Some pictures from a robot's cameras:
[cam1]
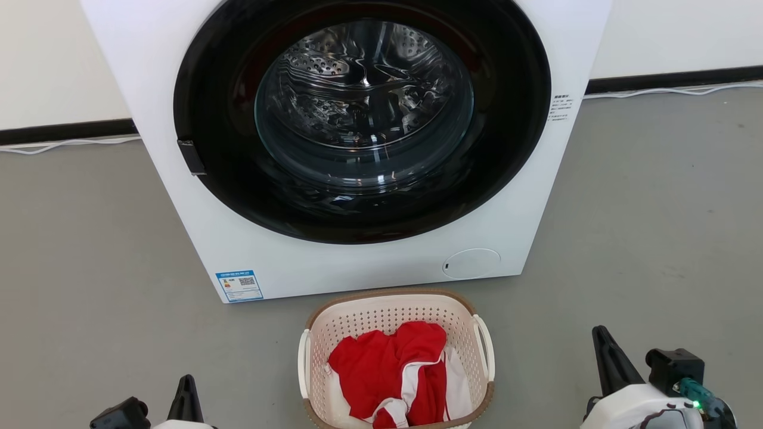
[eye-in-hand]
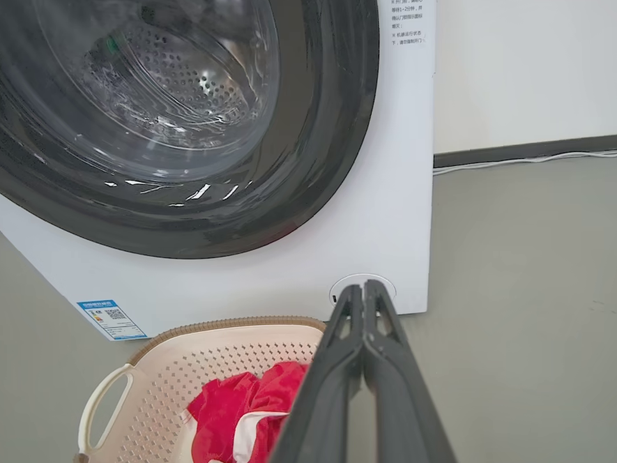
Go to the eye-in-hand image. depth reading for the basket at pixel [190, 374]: 552 millimeters.
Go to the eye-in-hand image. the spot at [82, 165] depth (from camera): 436 millimeters.
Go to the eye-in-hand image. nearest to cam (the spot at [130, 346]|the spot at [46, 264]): The spot at [46, 264].
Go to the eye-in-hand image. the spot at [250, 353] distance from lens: 538 millimeters.
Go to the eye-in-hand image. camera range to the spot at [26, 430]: 607 millimeters.
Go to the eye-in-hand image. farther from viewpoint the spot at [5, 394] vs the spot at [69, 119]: The spot at [5, 394].
